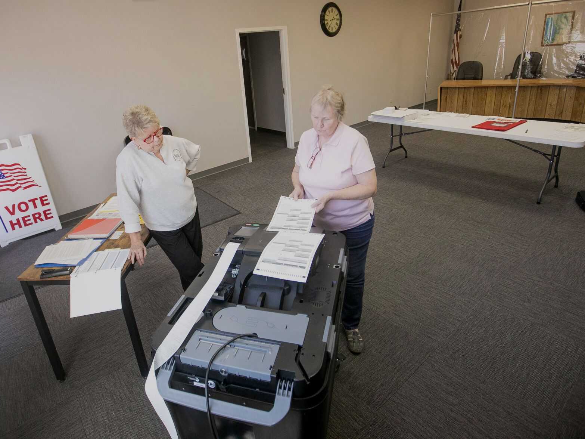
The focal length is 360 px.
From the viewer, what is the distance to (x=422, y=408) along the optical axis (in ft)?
5.58

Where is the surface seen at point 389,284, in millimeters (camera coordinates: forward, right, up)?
(2549, 685, -458)

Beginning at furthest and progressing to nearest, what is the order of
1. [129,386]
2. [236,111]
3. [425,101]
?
[425,101] > [236,111] > [129,386]

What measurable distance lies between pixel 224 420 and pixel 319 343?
33 cm

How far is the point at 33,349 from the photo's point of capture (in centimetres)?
226

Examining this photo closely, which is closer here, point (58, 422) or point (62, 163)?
point (58, 422)

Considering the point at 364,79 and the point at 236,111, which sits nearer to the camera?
the point at 236,111

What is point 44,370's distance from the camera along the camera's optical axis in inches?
82.6

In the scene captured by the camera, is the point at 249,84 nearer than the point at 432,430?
No

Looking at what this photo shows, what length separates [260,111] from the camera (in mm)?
6839

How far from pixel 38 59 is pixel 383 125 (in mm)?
5309

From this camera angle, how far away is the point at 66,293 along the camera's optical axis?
276 cm

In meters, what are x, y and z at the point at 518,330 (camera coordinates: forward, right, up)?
(2.09, 1.32, -0.65)

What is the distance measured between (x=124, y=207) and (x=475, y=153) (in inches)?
188

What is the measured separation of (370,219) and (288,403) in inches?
43.6

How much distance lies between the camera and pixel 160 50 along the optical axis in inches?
163

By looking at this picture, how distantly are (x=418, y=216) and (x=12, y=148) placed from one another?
3837 mm

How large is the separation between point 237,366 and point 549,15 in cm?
759

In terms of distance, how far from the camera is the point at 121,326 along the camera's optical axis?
2.38 metres

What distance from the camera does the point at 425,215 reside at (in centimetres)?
348

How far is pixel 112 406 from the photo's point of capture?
72.7 inches

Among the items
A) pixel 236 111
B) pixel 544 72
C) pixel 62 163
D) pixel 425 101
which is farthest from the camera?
pixel 425 101

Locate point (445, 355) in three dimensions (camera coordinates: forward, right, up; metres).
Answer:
(1.96, 0.84, -0.74)
